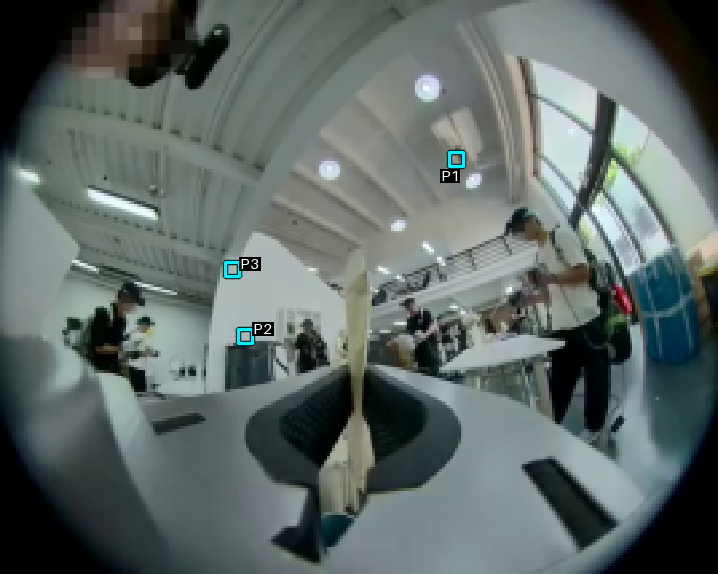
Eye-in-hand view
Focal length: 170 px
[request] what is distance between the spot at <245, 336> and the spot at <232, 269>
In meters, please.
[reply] 1.06 m
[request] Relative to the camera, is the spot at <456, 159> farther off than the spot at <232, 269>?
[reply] Yes
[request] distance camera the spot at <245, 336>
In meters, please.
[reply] 2.30 m
